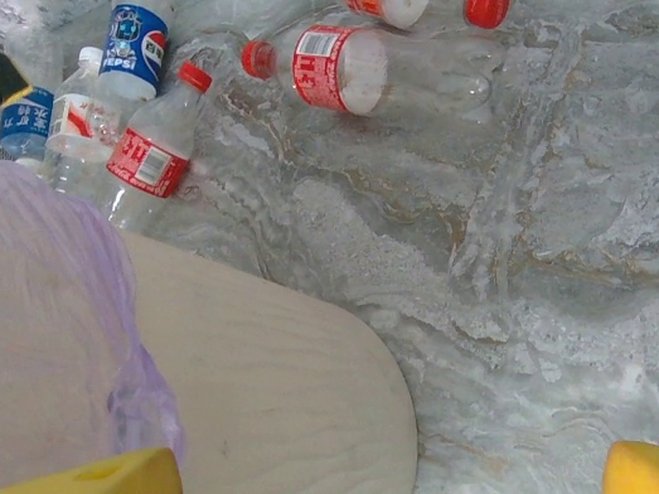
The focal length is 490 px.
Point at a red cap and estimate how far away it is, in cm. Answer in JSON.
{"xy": [488, 5], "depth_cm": 33.1}
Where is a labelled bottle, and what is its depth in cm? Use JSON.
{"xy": [355, 71], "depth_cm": 36.9}
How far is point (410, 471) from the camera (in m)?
0.325
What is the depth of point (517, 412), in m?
0.314
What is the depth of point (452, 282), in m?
0.350
